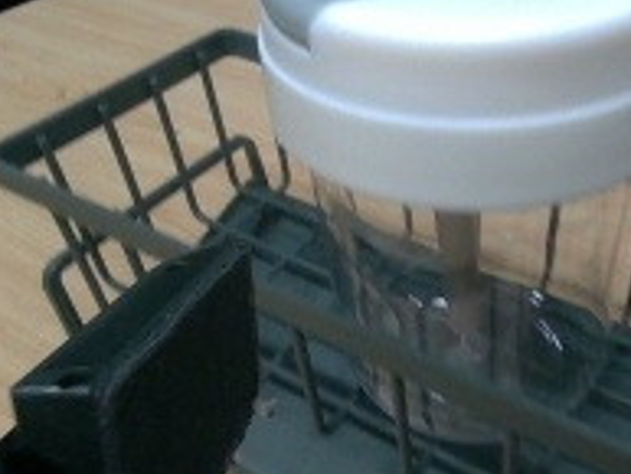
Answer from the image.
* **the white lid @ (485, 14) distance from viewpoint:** 0.103 m
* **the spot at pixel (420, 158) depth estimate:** 0.111 m
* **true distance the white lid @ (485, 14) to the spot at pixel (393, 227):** 0.041 m
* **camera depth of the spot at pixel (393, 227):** 0.126 m
